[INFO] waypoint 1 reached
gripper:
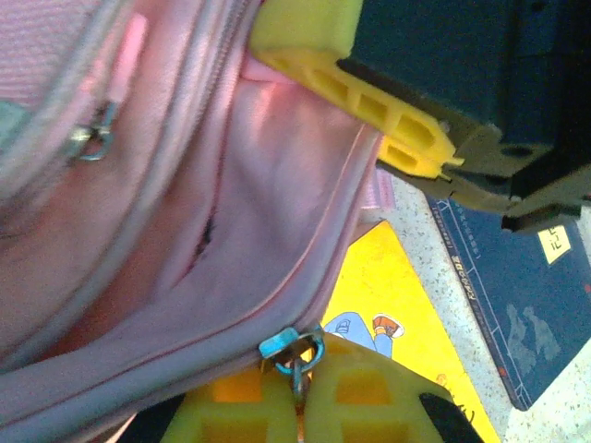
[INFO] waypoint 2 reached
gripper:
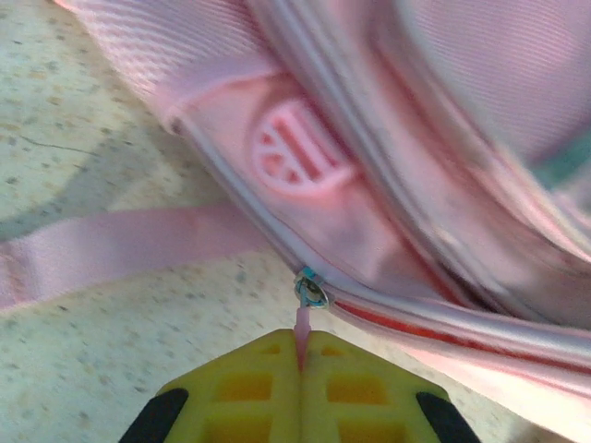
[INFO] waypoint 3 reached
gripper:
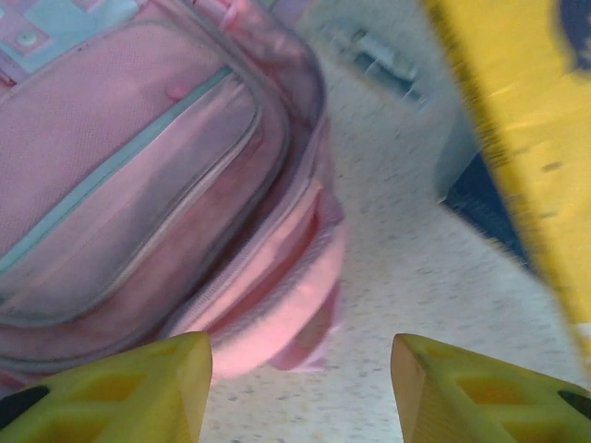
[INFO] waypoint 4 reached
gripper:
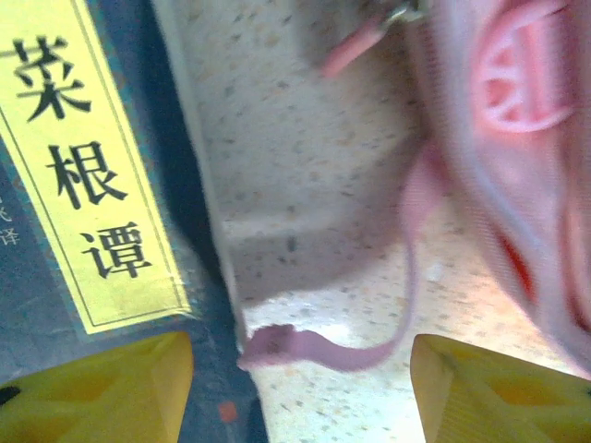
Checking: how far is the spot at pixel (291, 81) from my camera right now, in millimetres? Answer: 114 millimetres
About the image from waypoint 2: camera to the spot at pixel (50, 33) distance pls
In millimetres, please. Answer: 149 millimetres
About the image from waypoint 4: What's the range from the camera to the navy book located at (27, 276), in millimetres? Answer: 94 millimetres
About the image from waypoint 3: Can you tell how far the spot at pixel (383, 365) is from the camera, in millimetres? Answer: 264 millimetres
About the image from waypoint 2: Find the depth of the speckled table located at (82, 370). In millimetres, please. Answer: 136 millimetres
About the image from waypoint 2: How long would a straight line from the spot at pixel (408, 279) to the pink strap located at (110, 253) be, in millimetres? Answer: 113 millimetres
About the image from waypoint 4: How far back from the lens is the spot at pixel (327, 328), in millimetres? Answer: 140 millimetres
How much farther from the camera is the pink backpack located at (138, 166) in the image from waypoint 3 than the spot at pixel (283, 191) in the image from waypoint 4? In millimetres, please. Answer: 108 millimetres
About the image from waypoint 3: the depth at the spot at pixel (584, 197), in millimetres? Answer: 119 millimetres
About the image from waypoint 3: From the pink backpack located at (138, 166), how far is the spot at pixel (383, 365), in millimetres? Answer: 220 millimetres
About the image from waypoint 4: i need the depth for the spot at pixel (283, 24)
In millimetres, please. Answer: 109 millimetres
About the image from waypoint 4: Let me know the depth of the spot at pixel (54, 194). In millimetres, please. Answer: 90 millimetres
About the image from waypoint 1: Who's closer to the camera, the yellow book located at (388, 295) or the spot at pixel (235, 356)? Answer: the spot at pixel (235, 356)
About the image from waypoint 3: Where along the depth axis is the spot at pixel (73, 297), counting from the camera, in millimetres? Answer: 193 millimetres
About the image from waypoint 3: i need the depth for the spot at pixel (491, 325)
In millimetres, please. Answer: 286 millimetres
